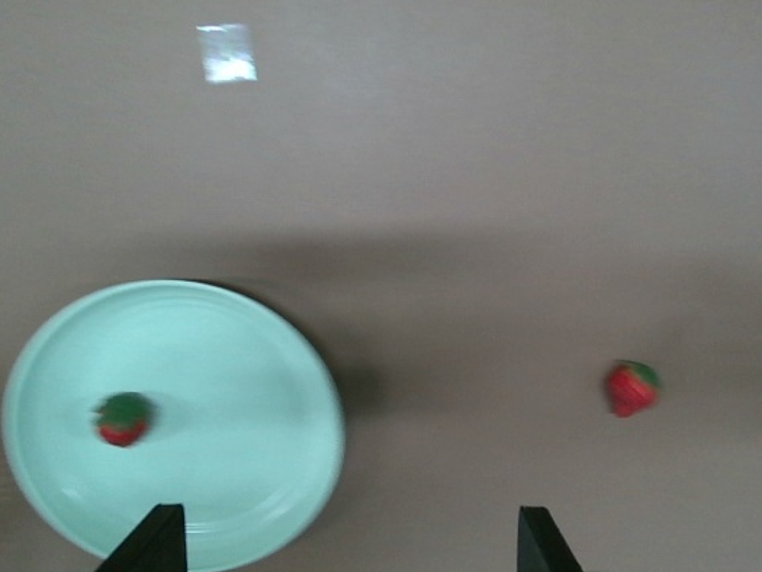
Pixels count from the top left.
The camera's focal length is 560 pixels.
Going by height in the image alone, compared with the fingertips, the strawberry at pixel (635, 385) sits higher.
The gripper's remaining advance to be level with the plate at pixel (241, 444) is 202 mm.
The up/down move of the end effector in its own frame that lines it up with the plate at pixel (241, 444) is 48 mm down.
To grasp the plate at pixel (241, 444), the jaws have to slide left.
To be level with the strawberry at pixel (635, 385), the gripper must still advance 205 mm.
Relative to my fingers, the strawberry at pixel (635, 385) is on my right.
